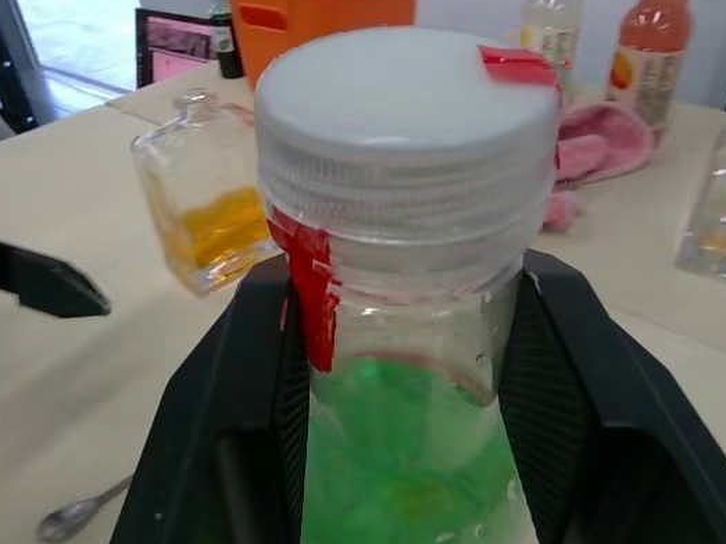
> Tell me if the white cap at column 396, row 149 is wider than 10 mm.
yep
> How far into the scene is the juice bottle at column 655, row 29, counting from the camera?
49.7 cm
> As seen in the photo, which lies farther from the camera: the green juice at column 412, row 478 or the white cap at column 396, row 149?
the green juice
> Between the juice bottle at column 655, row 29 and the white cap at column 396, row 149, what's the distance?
54.6 cm
